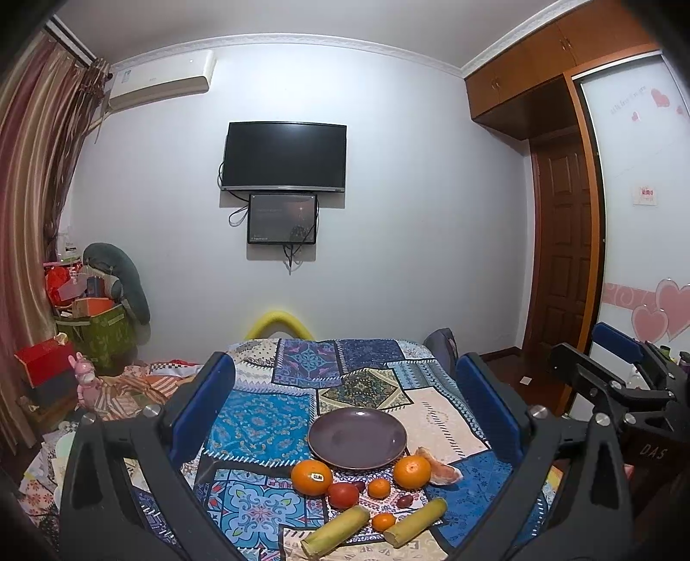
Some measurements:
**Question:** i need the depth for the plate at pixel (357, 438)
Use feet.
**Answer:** 1.5 ft

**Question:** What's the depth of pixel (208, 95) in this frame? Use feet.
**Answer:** 4.2 ft

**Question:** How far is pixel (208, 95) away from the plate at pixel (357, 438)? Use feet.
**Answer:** 6.5 ft

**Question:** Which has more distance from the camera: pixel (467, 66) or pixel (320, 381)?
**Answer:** Pixel (467, 66)

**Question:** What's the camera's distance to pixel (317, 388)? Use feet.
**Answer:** 2.2 ft

